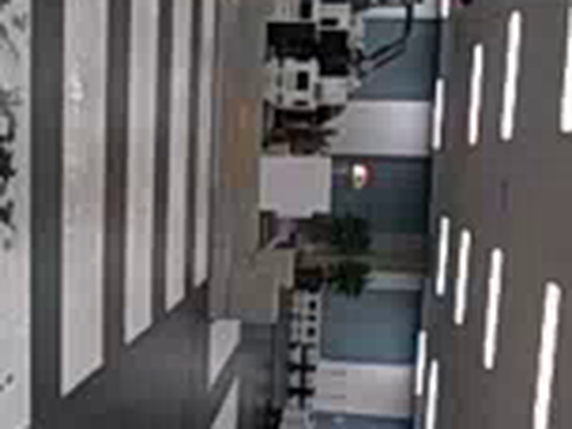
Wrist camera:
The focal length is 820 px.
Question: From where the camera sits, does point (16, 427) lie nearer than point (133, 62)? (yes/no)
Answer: Yes.

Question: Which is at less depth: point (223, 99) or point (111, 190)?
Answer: Point (111, 190).

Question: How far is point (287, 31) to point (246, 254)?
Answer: 2.92 m.

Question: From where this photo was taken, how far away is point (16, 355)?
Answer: 2.70 m.

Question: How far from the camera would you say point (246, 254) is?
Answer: 7.51 m.

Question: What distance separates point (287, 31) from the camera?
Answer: 9.18 m.

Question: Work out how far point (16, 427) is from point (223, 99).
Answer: 4.41 m.

